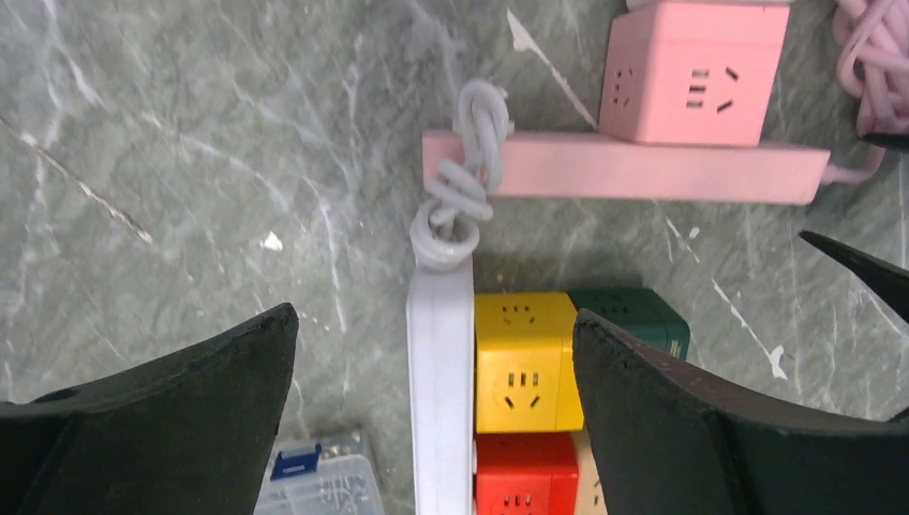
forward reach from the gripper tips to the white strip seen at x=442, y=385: 11 millimeters
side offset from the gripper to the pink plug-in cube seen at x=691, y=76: Right 110 millimeters
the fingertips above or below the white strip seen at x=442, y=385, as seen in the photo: Above
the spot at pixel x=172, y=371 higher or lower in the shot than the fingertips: Lower
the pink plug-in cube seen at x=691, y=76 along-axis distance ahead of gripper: 110 millimeters
